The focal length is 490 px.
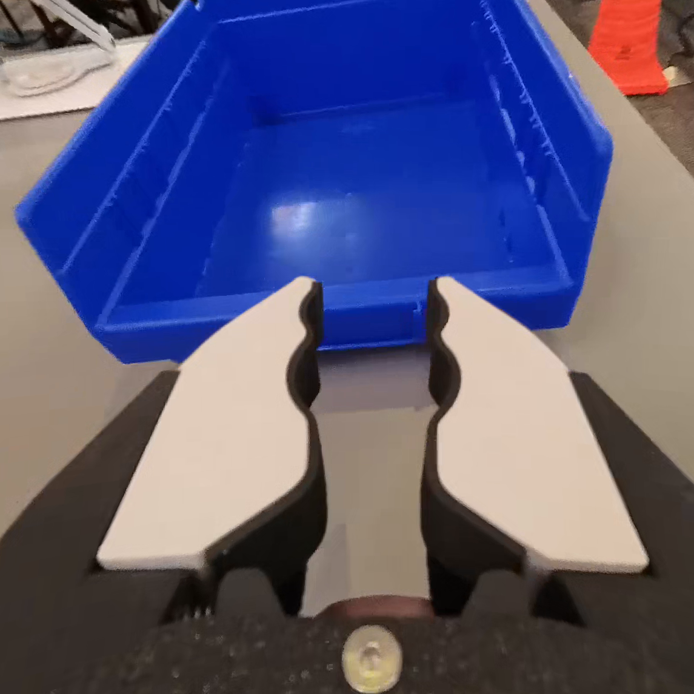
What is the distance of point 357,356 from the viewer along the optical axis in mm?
246

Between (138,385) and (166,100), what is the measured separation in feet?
0.55

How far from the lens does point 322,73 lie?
388 mm

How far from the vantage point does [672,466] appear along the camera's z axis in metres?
0.07

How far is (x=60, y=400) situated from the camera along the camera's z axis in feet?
0.86

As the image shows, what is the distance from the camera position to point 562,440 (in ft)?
0.26

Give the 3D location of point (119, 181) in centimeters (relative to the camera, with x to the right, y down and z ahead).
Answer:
(-10.7, -8.1, 23.7)

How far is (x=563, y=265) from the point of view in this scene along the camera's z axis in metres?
0.19

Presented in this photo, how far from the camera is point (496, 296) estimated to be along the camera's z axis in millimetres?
188

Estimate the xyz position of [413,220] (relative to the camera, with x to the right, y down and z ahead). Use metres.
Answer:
(0.043, -0.081, 0.302)

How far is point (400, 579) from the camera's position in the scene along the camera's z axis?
0.592 feet

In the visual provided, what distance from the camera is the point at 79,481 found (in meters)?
0.07

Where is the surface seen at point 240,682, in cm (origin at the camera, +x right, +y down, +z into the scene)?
(-1.0, 3.2, 5.0)
